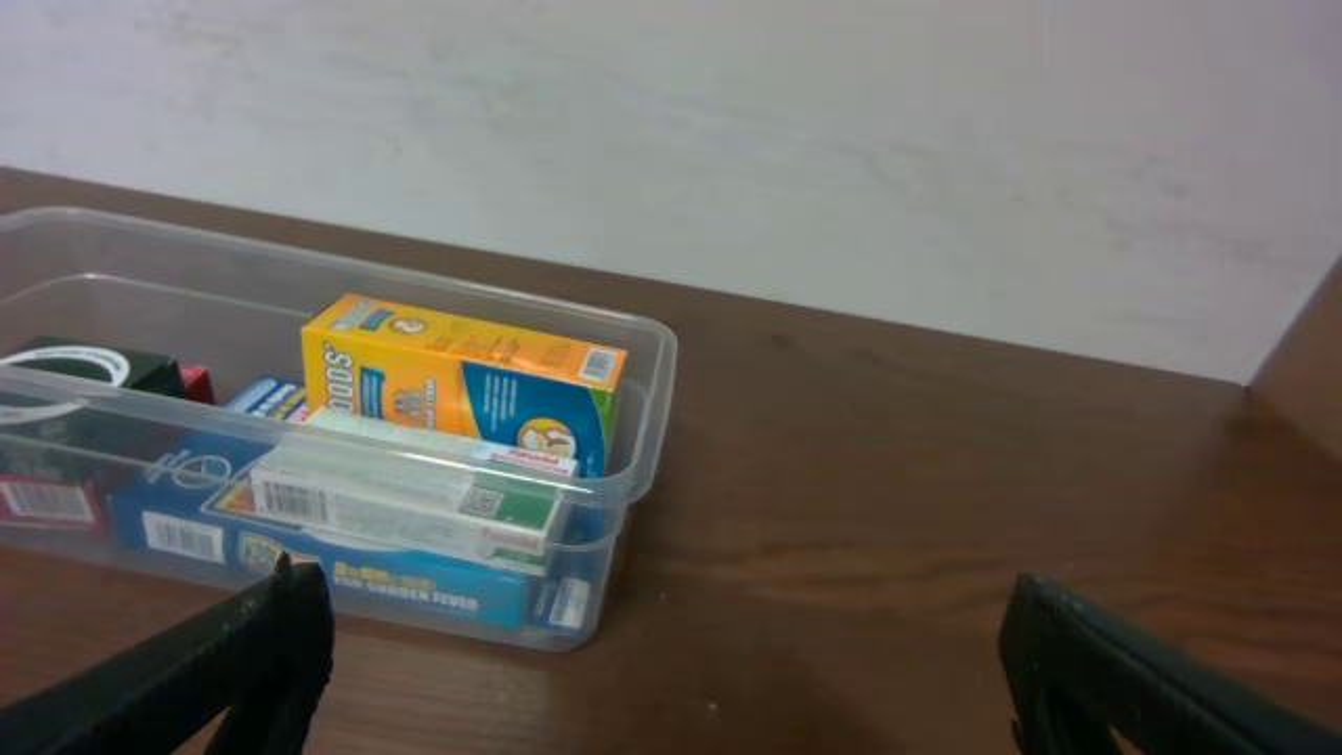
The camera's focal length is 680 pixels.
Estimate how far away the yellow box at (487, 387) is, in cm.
30.5
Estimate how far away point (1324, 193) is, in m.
0.553
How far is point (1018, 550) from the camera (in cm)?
38.6
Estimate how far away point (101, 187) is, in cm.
60.2
